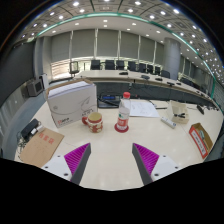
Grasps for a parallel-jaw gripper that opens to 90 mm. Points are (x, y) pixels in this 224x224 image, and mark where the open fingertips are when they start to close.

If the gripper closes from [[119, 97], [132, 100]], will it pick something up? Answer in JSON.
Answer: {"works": true}

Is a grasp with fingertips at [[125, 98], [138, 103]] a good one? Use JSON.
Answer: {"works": false, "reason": "finger_hits_object"}

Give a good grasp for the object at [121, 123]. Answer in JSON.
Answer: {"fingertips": [[119, 97], [132, 101]]}

